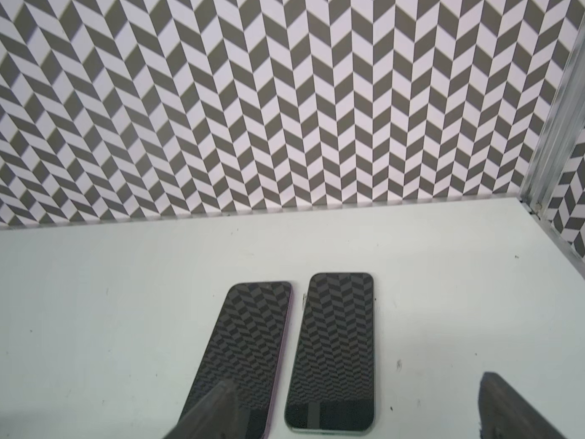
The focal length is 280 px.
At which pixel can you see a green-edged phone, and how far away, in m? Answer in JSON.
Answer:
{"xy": [332, 348], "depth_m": 0.246}

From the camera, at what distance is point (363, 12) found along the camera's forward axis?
0.31 m

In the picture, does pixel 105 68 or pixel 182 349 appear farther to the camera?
pixel 105 68

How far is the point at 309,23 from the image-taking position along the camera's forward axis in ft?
1.07

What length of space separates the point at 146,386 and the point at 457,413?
262mm

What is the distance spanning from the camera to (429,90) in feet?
1.11

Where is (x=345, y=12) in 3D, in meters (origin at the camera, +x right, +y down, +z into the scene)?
(0.061, -0.212, 0.314)

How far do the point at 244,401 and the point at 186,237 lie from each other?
0.24 m

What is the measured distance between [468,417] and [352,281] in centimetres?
15.0

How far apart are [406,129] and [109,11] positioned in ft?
1.18

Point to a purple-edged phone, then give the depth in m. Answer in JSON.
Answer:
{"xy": [249, 350], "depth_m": 0.263}

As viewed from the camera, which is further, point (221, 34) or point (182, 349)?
point (221, 34)

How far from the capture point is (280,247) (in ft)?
1.22

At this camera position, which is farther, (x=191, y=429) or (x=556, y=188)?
(x=556, y=188)

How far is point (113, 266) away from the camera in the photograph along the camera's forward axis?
402mm

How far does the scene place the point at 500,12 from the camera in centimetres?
28.5

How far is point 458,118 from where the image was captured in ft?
1.15

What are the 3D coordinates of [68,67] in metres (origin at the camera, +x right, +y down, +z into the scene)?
(-0.255, -0.165, 0.398)

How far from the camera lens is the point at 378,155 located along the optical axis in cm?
39.6
